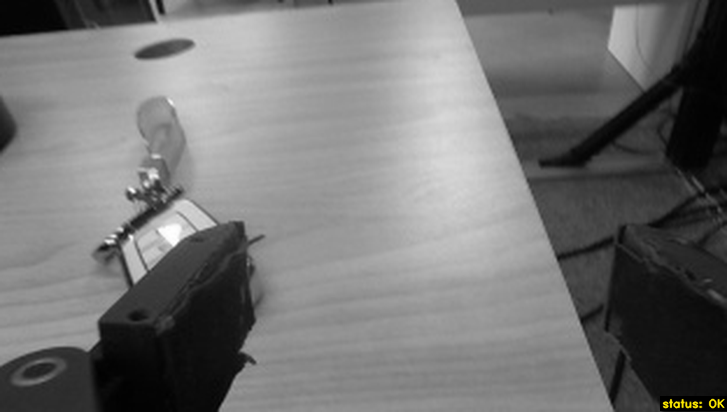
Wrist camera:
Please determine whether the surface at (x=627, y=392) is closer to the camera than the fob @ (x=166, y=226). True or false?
false
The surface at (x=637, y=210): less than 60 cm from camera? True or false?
false
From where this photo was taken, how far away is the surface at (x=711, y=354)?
about 6.6 cm
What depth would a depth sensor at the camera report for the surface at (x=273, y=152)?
about 27.0 cm
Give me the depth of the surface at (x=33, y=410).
about 5.6 cm
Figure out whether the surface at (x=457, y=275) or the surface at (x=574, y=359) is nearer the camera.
the surface at (x=574, y=359)
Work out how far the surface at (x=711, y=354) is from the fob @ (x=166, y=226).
about 18.2 cm
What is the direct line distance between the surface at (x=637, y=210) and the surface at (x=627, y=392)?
about 53.9 cm
